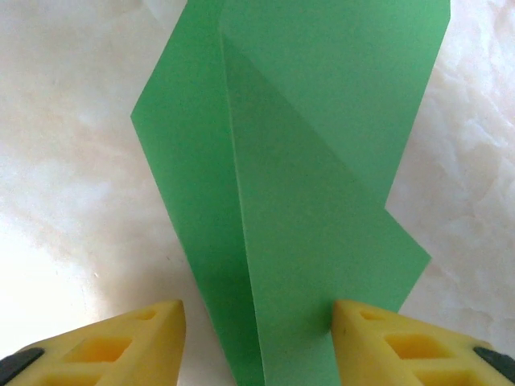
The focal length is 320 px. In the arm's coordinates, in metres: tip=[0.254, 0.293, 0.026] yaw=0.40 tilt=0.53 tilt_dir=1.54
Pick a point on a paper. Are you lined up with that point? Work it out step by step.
Paper: at (306, 160)
Going straight down, the gripper lands at: (251, 304)
Gap right in the picture ~ 0.021 m
Gap up in the picture ~ 0.049 m
Picture right, in the arm's axes = (cos(yaw), sin(yaw)) = (cos(0.40), sin(0.40)) = (0.921, 0.389)
Picture up, in the arm's axes = (-sin(yaw), cos(yaw)) = (-0.389, 0.921)
Move = gap right * picture right + gap up * picture up = 0.021 * (0.921, 0.389) + 0.049 * (-0.389, 0.921) = (0.000, 0.053) m
Target = tip + move = (0.254, 0.293) + (0.000, 0.053) = (0.254, 0.346) m
Distance to move = sqrt(0.000**2 + 0.053**2) = 0.053 m
Lined up (within 0.02 m)? 0.053 >= 0.02, so no
